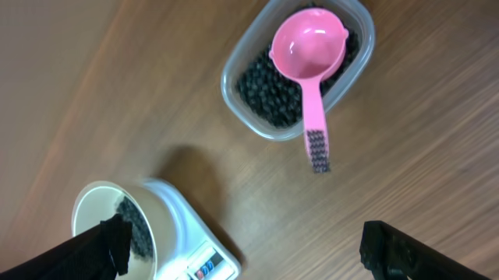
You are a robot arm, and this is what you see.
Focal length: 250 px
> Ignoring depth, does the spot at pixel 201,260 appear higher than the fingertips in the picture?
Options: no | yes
no
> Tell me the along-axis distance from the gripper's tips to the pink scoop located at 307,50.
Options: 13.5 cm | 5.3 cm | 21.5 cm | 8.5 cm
21.5 cm
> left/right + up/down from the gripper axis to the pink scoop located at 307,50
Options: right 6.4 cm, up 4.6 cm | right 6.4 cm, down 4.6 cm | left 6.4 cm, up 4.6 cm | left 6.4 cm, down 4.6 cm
right 6.4 cm, up 4.6 cm
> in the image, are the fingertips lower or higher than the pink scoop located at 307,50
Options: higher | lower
lower
